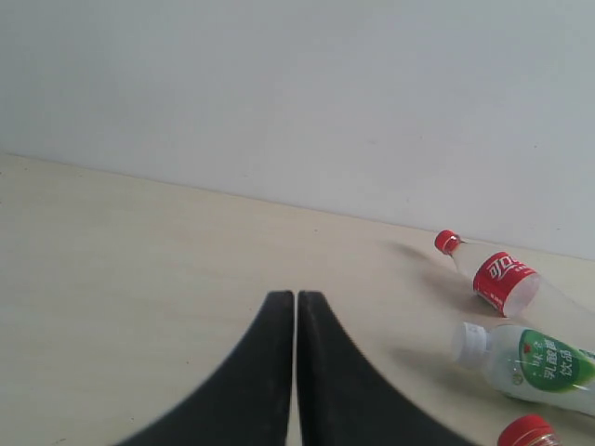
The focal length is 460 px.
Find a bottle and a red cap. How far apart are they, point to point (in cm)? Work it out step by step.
Bottle: pixel (522, 361), depth ≈ 37.9 cm
Red cap: pixel (447, 241), depth ≈ 61.5 cm
Offset in the image plane ≈ 8.1 cm
Depth offset = 61.5 - 37.9 = 23.6 cm
Distance = sqrt(offset in the image plane^2 + depth offset^2) = sqrt(8.1^2 + 23.6^2) = 25.0 cm
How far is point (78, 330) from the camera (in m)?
0.392
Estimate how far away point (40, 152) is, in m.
0.658
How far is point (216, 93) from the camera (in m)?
0.622
